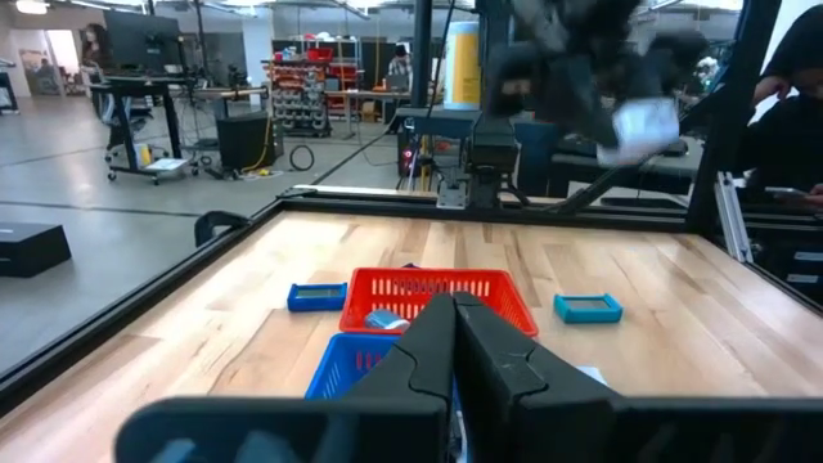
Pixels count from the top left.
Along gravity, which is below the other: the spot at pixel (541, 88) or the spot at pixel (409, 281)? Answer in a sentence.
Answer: It's the spot at pixel (409, 281).
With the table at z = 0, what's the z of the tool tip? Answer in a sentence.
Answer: The tips are 19 centimeters up.
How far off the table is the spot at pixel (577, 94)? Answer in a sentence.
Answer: It's 23 centimeters up.
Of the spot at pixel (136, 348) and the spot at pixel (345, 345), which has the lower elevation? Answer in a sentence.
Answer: The spot at pixel (136, 348) is lower.
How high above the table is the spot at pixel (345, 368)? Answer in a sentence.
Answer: It's 4 centimeters up.
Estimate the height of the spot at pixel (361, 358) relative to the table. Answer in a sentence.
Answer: It's 4 centimeters up.
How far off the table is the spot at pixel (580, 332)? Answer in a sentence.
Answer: Its height is 0 centimeters.
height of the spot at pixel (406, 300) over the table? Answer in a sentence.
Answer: Its height is 3 centimeters.
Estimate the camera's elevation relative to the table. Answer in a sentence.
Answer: The camera is at 25 centimeters.
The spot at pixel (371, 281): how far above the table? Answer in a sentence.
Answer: Its height is 5 centimeters.
